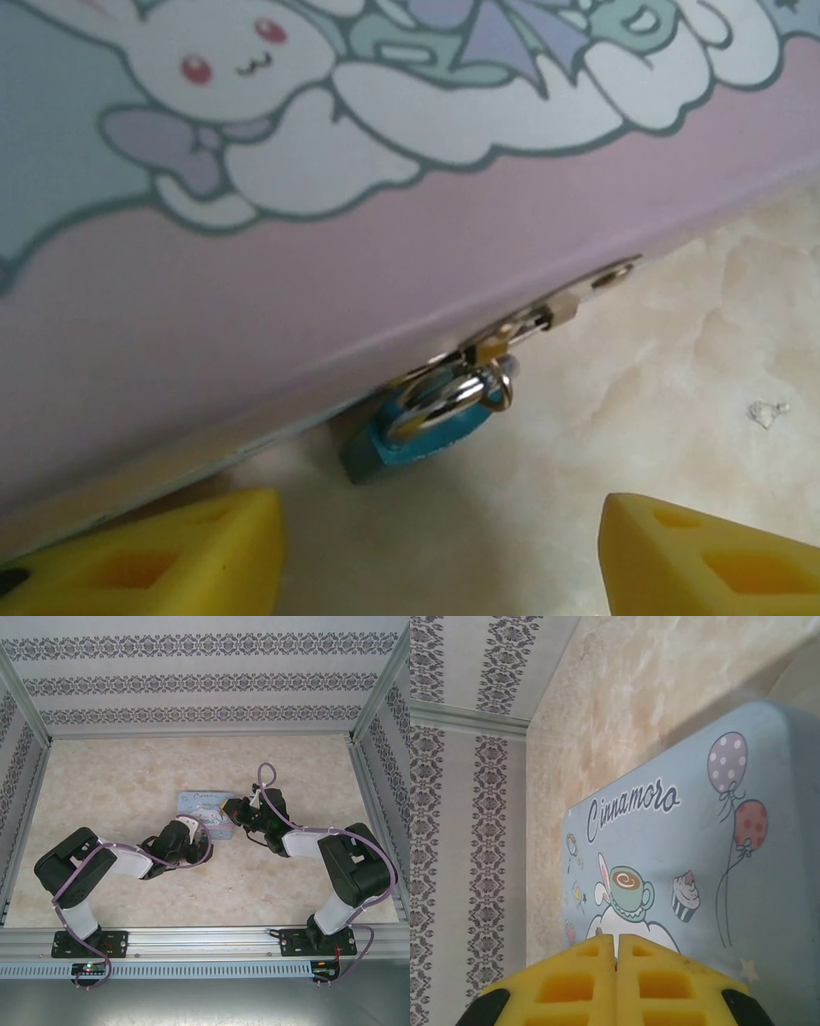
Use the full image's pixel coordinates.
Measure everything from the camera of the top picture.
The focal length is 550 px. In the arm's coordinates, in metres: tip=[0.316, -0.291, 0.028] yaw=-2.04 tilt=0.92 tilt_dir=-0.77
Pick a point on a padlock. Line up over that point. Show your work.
Padlock: at (415, 435)
Spot straight below the gripper: (414, 521)
Error right in the image ≈ -0.008 m
Error up in the image ≈ 0.012 m
Image right, in the arm's axes = (cos(yaw), sin(yaw)) = (cos(-2.04), sin(-2.04)) = (-0.452, -0.892)
Image up, in the arm's axes = (-sin(yaw), cos(yaw)) = (0.892, -0.452)
Move = error right × image right + error up × image up = -0.008 × (-0.452, -0.892) + 0.012 × (0.892, -0.452) = (0.014, 0.002) m
New position = tip + move = (0.316, -0.291) + (0.014, 0.002) = (0.330, -0.289) m
Distance to move = √(0.014² + 0.002²) = 0.014 m
Lined up to begin with (within 0.02 m)? 0.014 < 0.02, so yes
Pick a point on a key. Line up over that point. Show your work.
Key: at (499, 386)
Spot straight below the gripper: (414, 521)
Error right in the image ≈ 0.002 m
Error up in the image ≈ 0.019 m
Image right, in the arm's axes = (cos(yaw), sin(yaw)) = (cos(-2.04), sin(-2.04)) = (-0.452, -0.892)
Image up, in the arm's axes = (-sin(yaw), cos(yaw)) = (0.892, -0.452)
Move = error right × image right + error up × image up = 0.002 × (-0.452, -0.892) + 0.019 × (0.892, -0.452) = (0.016, -0.010) m
New position = tip + move = (0.316, -0.291) + (0.016, -0.010) = (0.332, -0.301) m
Distance to move = √(0.016² + (-0.010)²) = 0.019 m
Lined up to begin with (within 0.02 m)? 0.019 < 0.02, so yes
